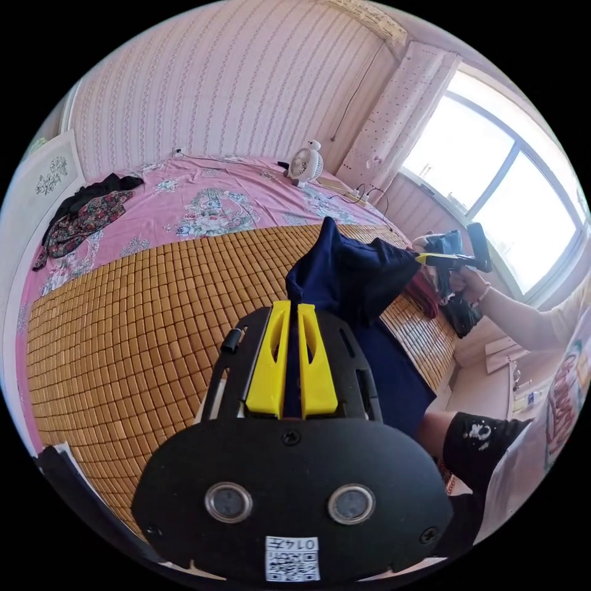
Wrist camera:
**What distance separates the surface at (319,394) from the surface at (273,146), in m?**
I get 2.033m.

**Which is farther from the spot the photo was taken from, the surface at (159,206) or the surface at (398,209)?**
Farther: the surface at (398,209)

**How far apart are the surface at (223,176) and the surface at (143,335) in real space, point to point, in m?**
It comes to 1.015m.

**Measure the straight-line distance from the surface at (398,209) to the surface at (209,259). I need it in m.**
I get 1.985m.

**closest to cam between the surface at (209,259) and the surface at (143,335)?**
That's the surface at (143,335).

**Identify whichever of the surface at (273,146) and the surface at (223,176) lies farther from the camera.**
The surface at (273,146), by depth.

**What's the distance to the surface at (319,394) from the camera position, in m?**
0.065m from the camera.

